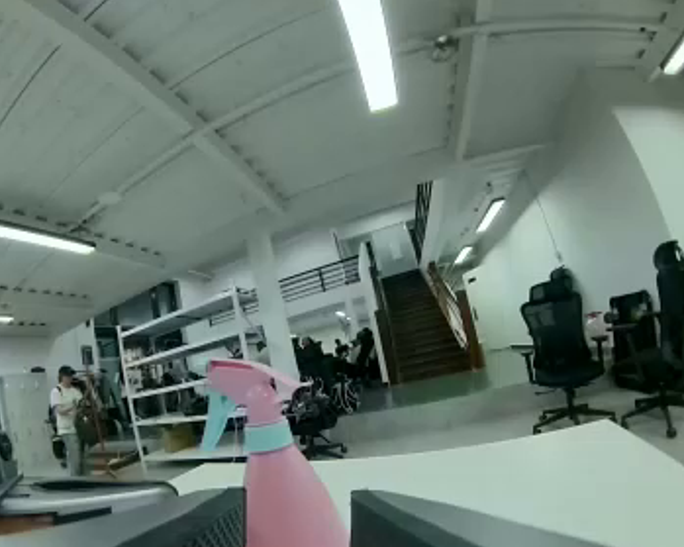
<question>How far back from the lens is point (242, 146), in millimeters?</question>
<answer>2536</answer>
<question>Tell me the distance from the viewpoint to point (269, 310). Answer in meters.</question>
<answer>3.232</answer>
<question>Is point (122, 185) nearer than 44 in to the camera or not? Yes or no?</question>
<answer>no</answer>
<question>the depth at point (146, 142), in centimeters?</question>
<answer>208.0</answer>
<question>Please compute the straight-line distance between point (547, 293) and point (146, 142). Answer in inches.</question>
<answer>138.7</answer>
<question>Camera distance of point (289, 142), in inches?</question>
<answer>105.7</answer>
